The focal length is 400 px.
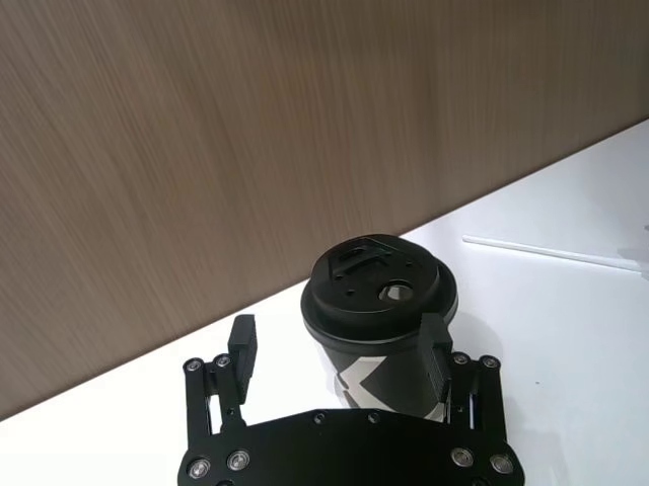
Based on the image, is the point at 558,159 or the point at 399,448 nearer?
the point at 399,448

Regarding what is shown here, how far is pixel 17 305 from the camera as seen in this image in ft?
1.02

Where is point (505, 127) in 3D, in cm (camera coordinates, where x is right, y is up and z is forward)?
(22.1, 14.3, 48.1)

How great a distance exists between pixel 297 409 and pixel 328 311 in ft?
0.43

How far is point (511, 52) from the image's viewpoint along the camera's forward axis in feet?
1.44

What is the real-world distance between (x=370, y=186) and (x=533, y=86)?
9.74 inches

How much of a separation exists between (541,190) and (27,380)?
57.2 cm

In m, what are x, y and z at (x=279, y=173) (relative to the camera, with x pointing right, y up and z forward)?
(-0.041, 0.066, 0.371)

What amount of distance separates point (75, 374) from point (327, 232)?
0.27 m

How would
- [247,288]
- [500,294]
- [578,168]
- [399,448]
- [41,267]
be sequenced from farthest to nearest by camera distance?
[578,168] > [247,288] > [500,294] > [41,267] > [399,448]

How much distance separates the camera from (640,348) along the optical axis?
0.27 metres

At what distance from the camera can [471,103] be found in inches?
17.41

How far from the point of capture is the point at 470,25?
404 mm

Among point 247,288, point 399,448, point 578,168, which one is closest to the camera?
point 399,448

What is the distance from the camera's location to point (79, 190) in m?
0.30

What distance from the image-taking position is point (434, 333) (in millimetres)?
159

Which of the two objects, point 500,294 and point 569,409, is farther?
point 500,294

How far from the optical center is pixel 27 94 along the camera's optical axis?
0.27 m

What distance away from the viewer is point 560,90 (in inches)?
19.67

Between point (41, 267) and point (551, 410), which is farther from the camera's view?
point (41, 267)

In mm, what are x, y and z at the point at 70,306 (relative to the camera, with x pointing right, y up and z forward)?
(-211, -51, 329)

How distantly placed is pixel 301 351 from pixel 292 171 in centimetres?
16.5

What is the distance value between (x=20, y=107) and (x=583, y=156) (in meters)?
0.64
